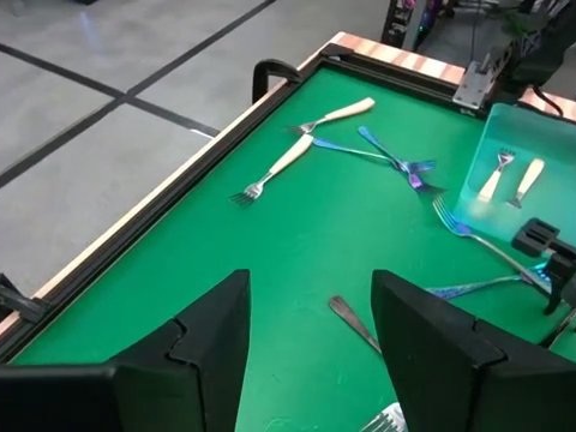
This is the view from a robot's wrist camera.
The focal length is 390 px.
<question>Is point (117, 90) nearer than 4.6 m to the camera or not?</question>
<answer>Yes.</answer>
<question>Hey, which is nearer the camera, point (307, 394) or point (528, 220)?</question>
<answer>Point (307, 394).</answer>
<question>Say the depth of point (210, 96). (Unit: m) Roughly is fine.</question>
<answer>About 2.2 m.</answer>
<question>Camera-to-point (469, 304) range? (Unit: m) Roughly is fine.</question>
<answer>About 0.5 m.</answer>
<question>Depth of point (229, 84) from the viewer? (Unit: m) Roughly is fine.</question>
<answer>About 2.3 m.</answer>
